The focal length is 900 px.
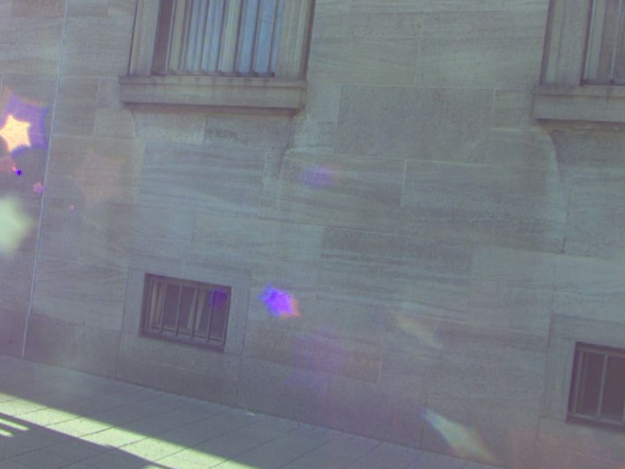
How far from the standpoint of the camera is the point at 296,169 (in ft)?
23.9

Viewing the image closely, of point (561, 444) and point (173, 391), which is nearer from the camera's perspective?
point (561, 444)

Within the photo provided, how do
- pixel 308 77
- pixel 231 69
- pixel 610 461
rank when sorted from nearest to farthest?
pixel 610 461
pixel 308 77
pixel 231 69

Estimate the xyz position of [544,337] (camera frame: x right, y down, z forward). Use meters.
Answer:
(1.53, 0.68, 6.67)

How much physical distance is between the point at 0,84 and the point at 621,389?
19.0ft

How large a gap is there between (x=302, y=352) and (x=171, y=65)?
2.68 m

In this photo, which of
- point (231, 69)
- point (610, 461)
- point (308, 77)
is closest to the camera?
point (610, 461)

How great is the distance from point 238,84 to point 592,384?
10.9ft

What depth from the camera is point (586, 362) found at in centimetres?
672

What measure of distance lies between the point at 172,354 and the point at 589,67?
148 inches

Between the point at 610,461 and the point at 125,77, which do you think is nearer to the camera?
the point at 610,461

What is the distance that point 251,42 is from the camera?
7.78 metres

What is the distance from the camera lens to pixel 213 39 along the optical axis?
7.93 meters

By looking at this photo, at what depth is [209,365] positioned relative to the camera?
7398mm

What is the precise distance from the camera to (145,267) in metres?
7.64

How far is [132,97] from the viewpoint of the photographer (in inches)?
303

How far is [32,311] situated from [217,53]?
283cm

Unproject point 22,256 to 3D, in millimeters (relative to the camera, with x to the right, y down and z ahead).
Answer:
(-2708, 194, 8058)

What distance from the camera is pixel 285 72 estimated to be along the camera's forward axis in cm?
732

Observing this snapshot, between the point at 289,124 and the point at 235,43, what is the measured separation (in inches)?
40.0

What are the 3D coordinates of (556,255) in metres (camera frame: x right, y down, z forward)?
(1.60, 0.13, 6.68)

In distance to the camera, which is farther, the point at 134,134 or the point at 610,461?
the point at 134,134

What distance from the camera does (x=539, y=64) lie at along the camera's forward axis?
679cm
